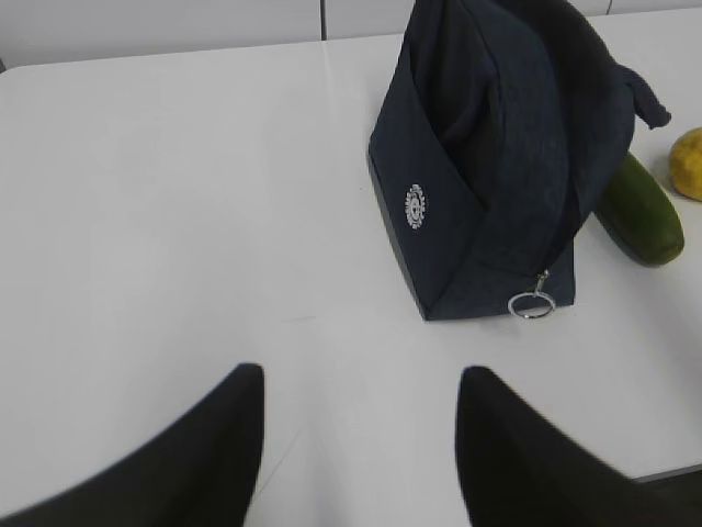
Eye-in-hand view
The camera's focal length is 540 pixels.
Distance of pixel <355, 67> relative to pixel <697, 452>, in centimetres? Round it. 47cm.
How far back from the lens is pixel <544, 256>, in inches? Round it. 13in.
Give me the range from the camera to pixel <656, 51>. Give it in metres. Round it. 0.62m.
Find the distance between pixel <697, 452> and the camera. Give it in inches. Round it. 13in.
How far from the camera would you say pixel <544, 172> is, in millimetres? 301mm.
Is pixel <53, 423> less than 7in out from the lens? No.
